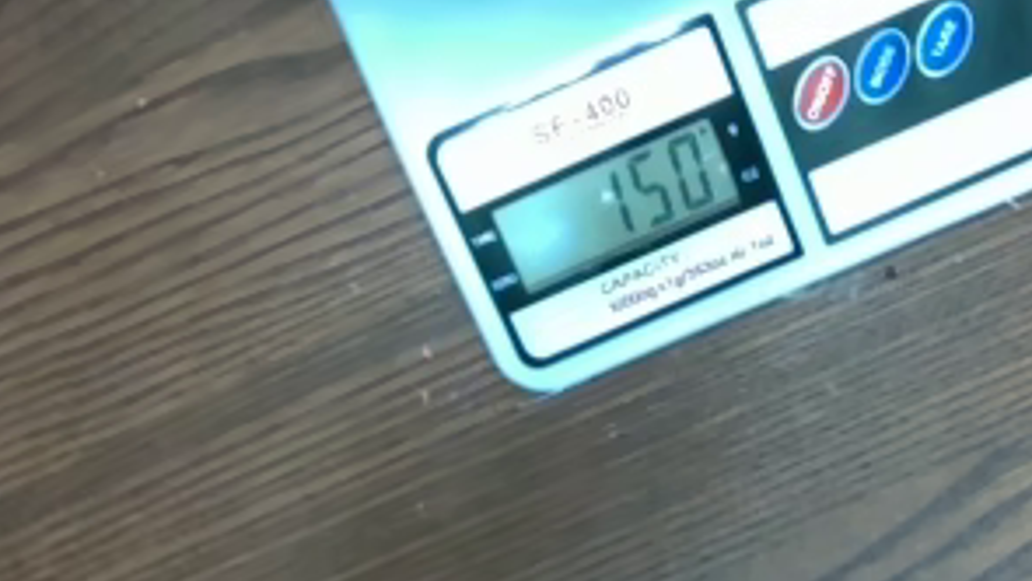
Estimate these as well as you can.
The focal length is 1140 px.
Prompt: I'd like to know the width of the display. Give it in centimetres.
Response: around 2.0 centimeters

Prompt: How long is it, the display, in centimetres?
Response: around 5.2 centimeters

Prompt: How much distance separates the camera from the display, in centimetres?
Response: around 25.3 centimeters

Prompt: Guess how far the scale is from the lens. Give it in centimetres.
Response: around 24.5 centimeters

